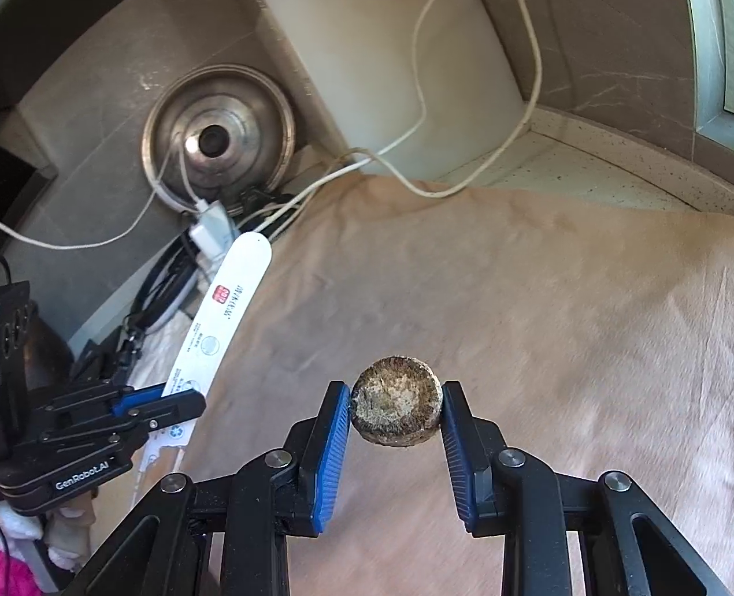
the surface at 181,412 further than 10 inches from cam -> No
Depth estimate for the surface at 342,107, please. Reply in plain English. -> The z-distance from the camera to the surface at 342,107 is 0.399 meters.
